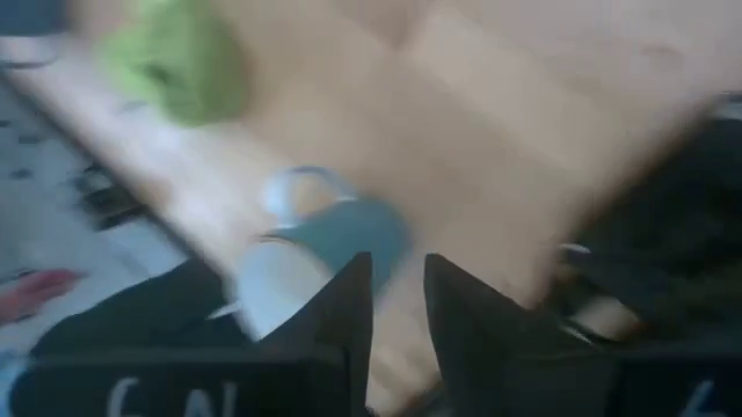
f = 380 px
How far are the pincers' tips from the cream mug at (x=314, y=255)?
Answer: ~4.7 in
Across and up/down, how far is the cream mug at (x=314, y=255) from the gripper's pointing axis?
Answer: left: 1.7 in / down: 1.8 in
